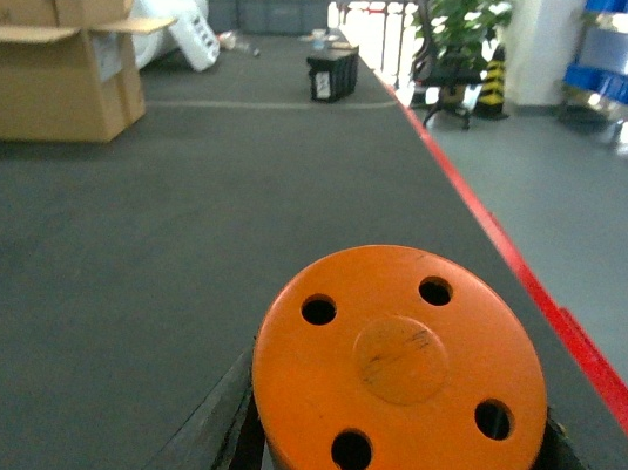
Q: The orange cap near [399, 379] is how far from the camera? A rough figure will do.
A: The orange cap near [399, 379] sits about 7 cm away.
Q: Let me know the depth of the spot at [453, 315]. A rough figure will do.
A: Close to 7 cm.
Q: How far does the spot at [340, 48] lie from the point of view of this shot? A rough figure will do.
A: 151 cm from the camera.
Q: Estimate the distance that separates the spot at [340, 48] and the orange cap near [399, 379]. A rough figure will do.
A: ~157 cm
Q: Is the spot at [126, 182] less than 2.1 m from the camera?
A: Yes.
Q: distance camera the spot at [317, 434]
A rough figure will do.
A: The camera is 7 cm from the spot at [317, 434].
